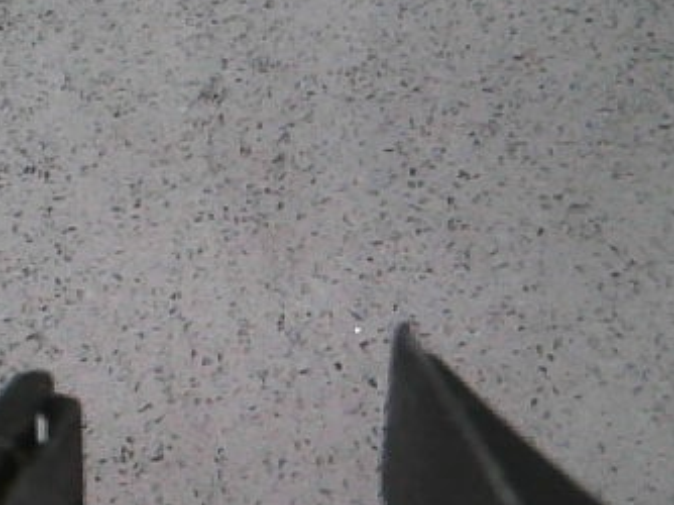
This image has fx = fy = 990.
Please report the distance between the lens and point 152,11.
34.4 cm

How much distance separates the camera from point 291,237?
29.8 cm

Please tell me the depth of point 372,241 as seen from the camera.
29.8 cm

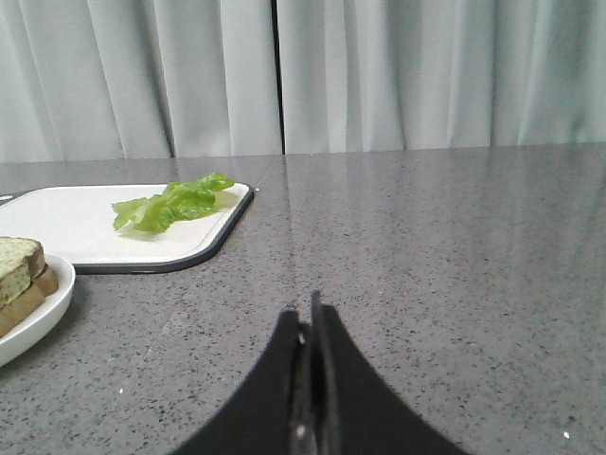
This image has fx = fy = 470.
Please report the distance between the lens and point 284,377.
8.1 cm

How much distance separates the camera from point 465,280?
35.2 cm

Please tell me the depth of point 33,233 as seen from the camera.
48.3 cm

